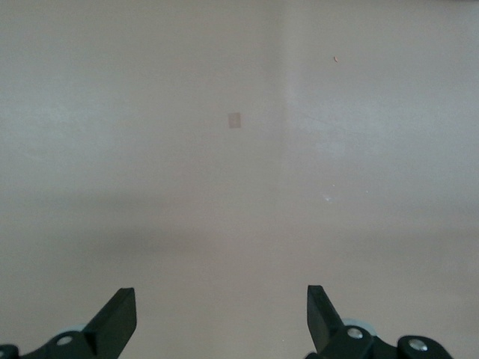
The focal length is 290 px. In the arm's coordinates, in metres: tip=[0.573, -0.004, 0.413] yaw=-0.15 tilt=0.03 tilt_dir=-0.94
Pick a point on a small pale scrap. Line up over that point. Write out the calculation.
Small pale scrap: at (233, 117)
Where the gripper would land: (232, 191)
Error right in the picture ≈ 0.007 m
Error up in the picture ≈ 0.144 m
Picture right, in the arm's axes = (cos(yaw), sin(yaw)) = (cos(-0.15), sin(-0.15)) = (0.989, -0.149)
Picture up, in the arm's axes = (-sin(yaw), cos(yaw)) = (0.149, 0.989)
Move = error right · picture right + error up · picture up = 0.007 · (0.989, -0.149) + 0.144 · (0.149, 0.989) = (0.028, 0.141) m
New position = tip + move = (0.573, -0.004) + (0.028, 0.141) = (0.601, 0.137) m
Length of the move = √(0.028² + 0.141²) = 0.144 m
Already lined up (within 0.02 m)? 0.144 ≥ 0.02, so no
